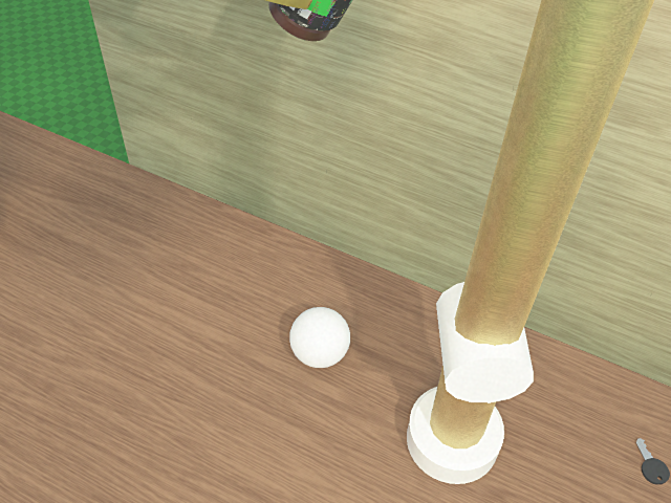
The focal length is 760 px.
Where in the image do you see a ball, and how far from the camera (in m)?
(320, 337), 0.681 m

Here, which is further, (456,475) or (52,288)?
(52,288)

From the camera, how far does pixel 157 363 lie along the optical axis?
0.72 metres

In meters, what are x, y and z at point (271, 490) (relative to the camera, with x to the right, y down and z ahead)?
(-0.055, 0.203, 0.641)

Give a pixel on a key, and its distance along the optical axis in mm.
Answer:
(652,465), 661 mm

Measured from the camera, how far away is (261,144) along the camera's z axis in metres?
1.31

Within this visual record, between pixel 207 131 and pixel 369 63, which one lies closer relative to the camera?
pixel 369 63

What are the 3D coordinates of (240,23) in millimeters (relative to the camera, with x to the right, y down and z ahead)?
(-143, -345, 1144)

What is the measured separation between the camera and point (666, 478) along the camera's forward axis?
65.4 centimetres

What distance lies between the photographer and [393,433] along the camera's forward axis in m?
0.68

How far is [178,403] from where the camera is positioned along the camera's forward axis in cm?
69.3

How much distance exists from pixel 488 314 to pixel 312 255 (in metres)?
0.35

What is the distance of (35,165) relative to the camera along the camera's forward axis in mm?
891

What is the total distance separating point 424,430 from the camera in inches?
25.31

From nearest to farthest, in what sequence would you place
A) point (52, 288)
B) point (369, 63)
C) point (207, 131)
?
point (52, 288), point (369, 63), point (207, 131)

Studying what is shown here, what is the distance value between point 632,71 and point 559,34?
2.062ft

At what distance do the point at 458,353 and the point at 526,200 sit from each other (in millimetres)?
149

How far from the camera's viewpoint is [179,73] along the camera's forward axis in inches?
50.76

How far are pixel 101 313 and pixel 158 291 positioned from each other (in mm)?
60
